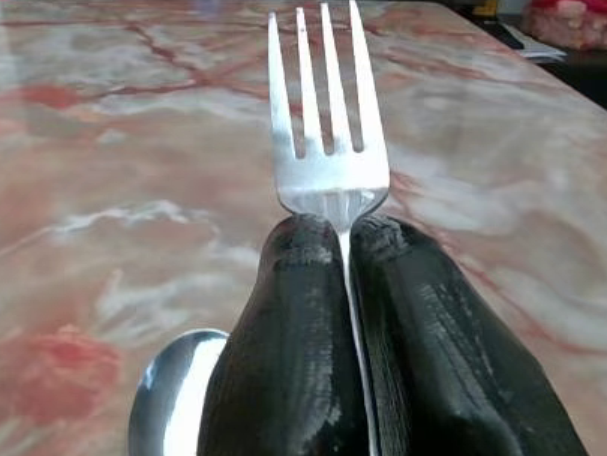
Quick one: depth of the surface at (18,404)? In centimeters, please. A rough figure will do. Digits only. 19
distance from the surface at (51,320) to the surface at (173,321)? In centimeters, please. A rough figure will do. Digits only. 4
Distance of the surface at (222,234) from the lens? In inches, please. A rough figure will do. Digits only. 11
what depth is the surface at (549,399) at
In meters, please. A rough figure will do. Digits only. 0.06
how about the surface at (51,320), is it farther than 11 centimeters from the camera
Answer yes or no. Yes.
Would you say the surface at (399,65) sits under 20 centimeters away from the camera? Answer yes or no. No.
